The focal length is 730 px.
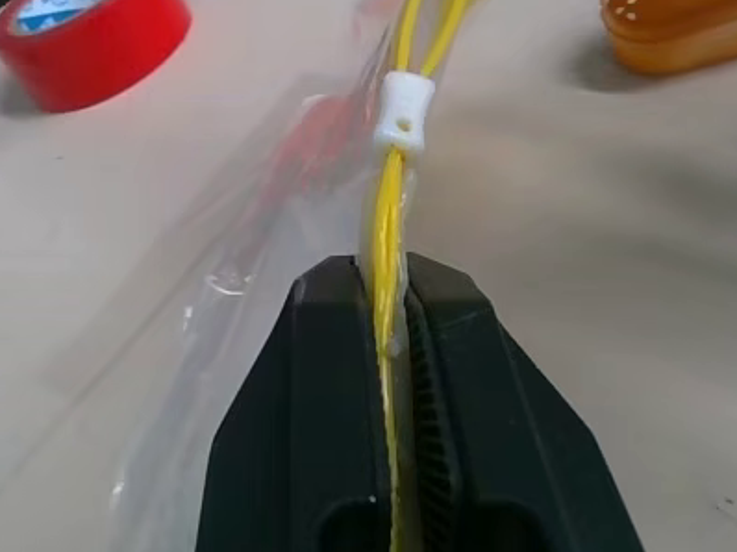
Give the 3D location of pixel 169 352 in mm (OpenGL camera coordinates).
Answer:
(-64, -25, -233)

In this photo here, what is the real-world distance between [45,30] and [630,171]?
0.288m

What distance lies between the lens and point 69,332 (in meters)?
0.255

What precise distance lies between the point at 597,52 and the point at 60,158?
250mm

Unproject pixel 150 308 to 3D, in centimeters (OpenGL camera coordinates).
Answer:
(-7.5, -1.2, -25.0)

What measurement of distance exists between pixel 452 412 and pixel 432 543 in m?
0.012

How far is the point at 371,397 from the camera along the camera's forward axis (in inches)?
2.64

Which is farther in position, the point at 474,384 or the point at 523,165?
the point at 523,165

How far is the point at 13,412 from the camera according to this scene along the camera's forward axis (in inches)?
9.35

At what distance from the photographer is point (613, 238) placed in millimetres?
208

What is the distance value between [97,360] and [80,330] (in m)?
0.019

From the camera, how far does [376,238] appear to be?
84mm

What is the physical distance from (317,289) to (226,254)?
0.181 meters

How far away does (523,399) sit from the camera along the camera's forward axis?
0.226 feet

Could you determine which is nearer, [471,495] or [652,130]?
[471,495]

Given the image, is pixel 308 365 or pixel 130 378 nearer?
pixel 308 365

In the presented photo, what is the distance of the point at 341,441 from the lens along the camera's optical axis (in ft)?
0.207

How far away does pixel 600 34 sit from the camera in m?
0.270

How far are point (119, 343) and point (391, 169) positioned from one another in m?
0.179

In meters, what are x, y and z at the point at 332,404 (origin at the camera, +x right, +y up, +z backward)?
(-0.003, -0.011, -0.066)

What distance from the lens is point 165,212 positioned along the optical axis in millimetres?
286
